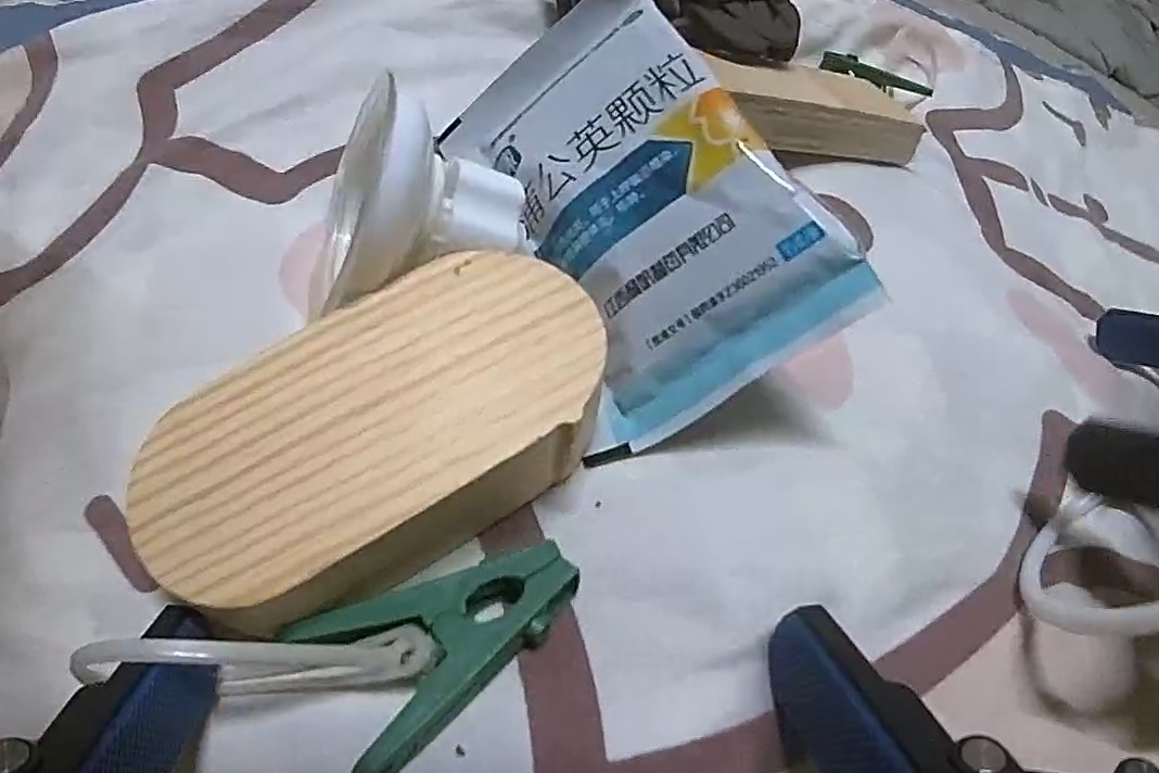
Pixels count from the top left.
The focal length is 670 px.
Rotate the picture 90 degrees anticlockwise: which edge, bottom or top, is the white suction cup now closer to?
1) bottom
2) top
Answer: 1
From the camera's view, the oval wooden block at (x=370, y=429) is not on which side of the blue-white medicine sachet at (x=669, y=212): left or right?
1) right
2) left
Answer: 1
A box must be placed so both the white suction cup and the blue-white medicine sachet at (x=669, y=212) are to its right in the image. Which one should it sit just beside, the blue-white medicine sachet at (x=669, y=212) or the white suction cup?
1) the blue-white medicine sachet
2) the white suction cup
Answer: 2
If fog creeps into the image from the top edge, which of the oval wooden block at (x=370, y=429) or the white suction cup is swallowed first?
1) the oval wooden block
2) the white suction cup
Answer: 2
